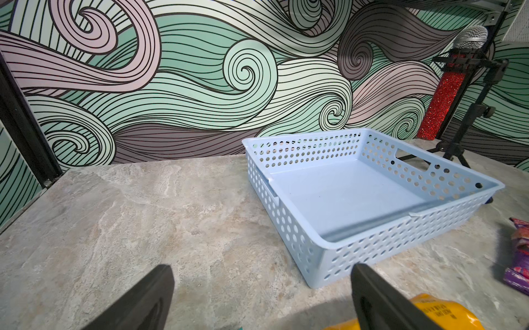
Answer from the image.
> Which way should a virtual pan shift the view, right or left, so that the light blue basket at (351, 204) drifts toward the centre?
right
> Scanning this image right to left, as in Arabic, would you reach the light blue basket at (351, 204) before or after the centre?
before
